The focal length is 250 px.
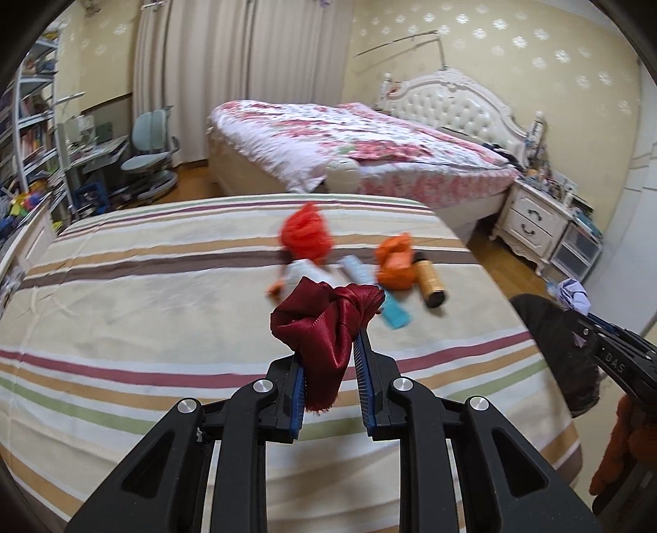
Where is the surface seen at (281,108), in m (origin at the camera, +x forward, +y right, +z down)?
(1.690, -0.410, -1.358)

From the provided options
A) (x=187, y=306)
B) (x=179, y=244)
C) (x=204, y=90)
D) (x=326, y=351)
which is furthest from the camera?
(x=204, y=90)

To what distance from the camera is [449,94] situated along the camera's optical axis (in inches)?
70.92

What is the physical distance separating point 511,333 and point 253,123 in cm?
127.5

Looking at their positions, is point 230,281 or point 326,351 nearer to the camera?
point 326,351

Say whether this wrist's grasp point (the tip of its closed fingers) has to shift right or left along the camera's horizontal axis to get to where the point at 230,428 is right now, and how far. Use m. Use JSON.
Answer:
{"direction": "left", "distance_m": 0.028}

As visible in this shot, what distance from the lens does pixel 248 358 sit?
18.0 centimetres

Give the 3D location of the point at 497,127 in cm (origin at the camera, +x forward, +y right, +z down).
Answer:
(159.0, 147.3, -131.7)

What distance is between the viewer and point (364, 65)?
244.0cm

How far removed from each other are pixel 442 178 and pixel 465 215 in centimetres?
47.2

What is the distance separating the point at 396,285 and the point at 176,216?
338 millimetres

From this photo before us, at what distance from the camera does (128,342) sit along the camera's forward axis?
0.166 metres

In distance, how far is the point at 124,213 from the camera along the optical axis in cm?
33.9

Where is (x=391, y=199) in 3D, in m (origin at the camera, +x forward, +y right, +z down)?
(0.447, 0.112, -0.141)

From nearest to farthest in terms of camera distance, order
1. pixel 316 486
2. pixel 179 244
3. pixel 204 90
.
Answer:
pixel 316 486, pixel 179 244, pixel 204 90

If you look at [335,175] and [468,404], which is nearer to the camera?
[468,404]

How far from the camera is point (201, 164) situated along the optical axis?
235.1 cm

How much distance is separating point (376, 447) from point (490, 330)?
17.6 cm

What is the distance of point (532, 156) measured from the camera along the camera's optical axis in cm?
143.3

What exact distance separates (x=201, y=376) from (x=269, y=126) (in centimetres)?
109.7

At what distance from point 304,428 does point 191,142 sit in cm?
291.8

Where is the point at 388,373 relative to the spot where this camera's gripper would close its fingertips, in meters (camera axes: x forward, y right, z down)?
(-0.044, 0.021, 0.001)

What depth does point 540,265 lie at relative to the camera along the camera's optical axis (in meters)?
1.431

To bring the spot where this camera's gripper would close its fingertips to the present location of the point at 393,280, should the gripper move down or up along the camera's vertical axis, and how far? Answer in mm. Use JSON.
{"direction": "up", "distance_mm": 30}

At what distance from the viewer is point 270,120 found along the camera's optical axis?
1.074m

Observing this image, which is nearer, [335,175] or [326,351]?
[326,351]

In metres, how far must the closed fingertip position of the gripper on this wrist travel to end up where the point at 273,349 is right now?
0.079
